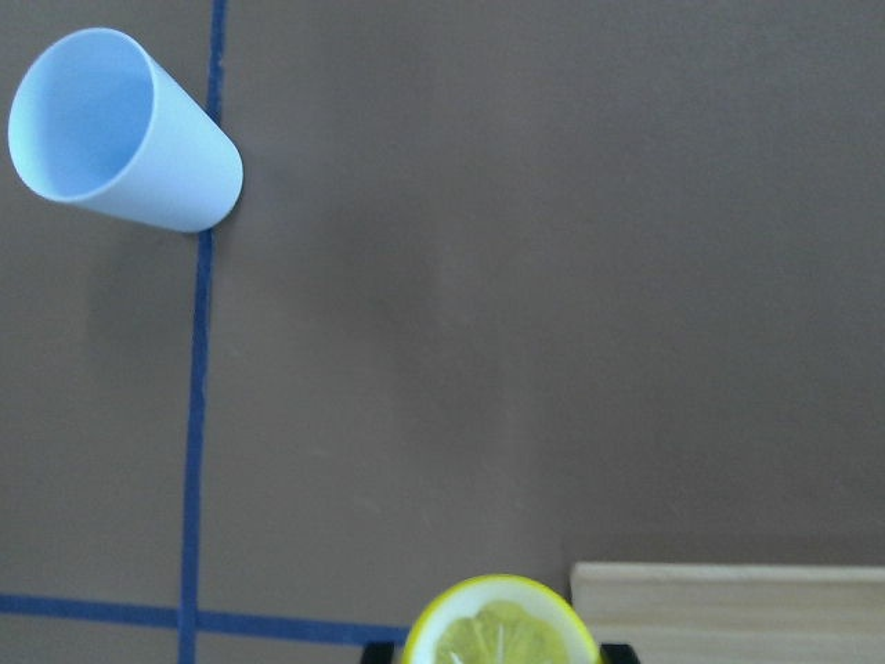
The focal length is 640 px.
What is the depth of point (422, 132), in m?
0.320
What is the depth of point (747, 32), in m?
0.287
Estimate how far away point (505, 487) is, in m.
0.289
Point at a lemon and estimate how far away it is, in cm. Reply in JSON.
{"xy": [495, 619], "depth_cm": 15.2}
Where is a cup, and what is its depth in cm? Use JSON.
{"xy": [108, 139], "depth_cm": 31.5}
